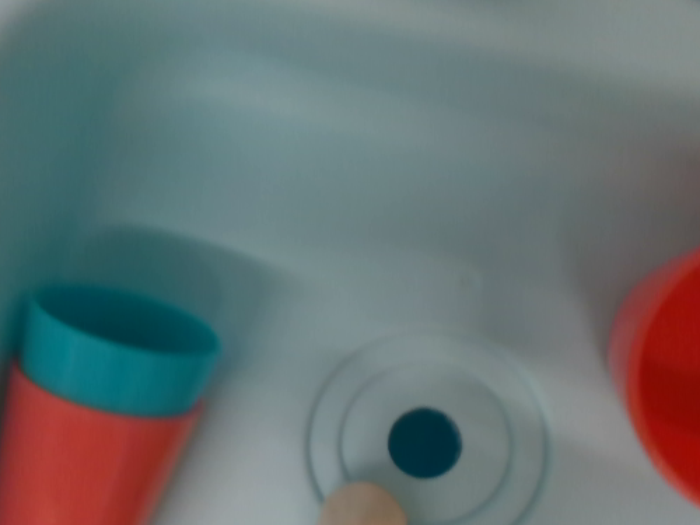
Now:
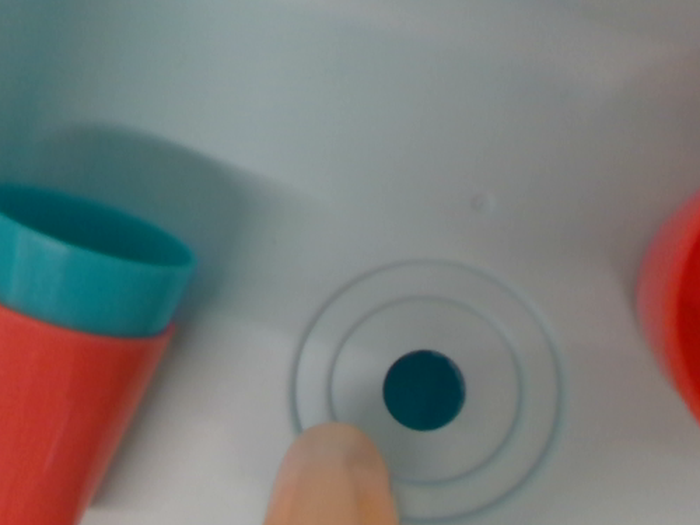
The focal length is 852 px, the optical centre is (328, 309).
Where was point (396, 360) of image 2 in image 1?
[399, 416]
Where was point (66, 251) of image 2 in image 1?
[109, 349]
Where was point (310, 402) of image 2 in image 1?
[323, 457]
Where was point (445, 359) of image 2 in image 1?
[443, 414]
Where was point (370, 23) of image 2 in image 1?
[363, 125]
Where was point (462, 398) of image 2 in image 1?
[459, 449]
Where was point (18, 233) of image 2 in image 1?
[68, 334]
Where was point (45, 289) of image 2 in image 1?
[92, 380]
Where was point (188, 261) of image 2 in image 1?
[215, 347]
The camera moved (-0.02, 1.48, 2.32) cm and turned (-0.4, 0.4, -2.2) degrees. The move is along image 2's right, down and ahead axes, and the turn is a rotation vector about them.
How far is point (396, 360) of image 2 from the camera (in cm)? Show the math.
Match in image 1: (399, 416)
Lens distortion: small
Corrected for the turn = (399, 416) rotated by (0.4, -0.4, 2.2) degrees = (389, 412)
Shift in y = 412 − 360 = 52 px
Pixels from centre = 412 − 309 = 103 px
Depth = (focal length × move down − pixels from centre × move ahead) ÷ shift = (852 × 1.48 − 103 × 2.32) ÷ 52 = (1260.96 − 238.96) ÷ 52 = 1022 ÷ 52 = 19.7 cm
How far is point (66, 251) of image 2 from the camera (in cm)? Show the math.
Match in image 1: (109, 349)
Lens distortion: small
Corrected for the turn = (109, 349) rotated by (0.4, -0.4, 2.2) degrees = (101, 335)
Shift in y = 335 − 251 = 84 px
Pixels from centre = 335 − 309 = 26 px
Depth = (focal length × move down − pixels from centre × move ahead) ÷ shift = (852 × 1.48 − 26 × 2.32) ÷ 84 = (1260.96 − 60.32) ÷ 84 = 1200.64 ÷ 84 = 14.3 cm
